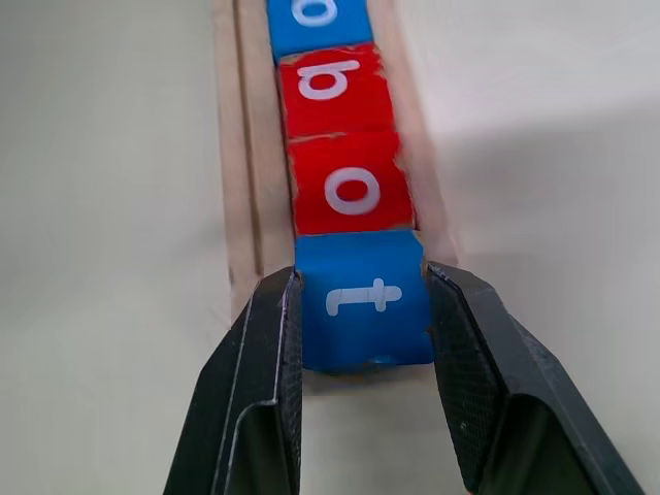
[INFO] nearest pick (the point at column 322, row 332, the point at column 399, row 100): the point at column 322, row 332
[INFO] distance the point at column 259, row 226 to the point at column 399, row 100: 6.3 cm
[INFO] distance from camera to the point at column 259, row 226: 11.6 cm
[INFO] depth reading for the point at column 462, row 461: 7.4 cm
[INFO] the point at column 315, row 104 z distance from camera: 11.9 cm
